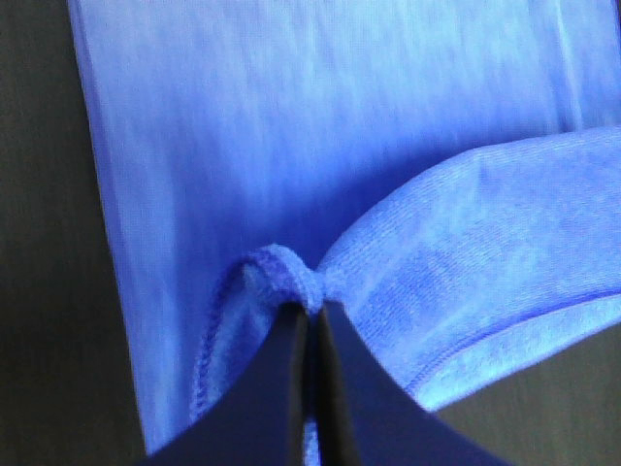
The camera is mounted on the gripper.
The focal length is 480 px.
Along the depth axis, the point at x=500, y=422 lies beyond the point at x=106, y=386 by 7.8 cm.
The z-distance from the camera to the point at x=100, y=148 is 18.9 cm.
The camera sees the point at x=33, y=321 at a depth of 18.1 cm.
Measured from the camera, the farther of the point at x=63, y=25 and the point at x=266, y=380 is the point at x=63, y=25.
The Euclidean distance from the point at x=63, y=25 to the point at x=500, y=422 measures 28.7 cm.
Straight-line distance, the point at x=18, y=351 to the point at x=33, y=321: 1.2 cm.
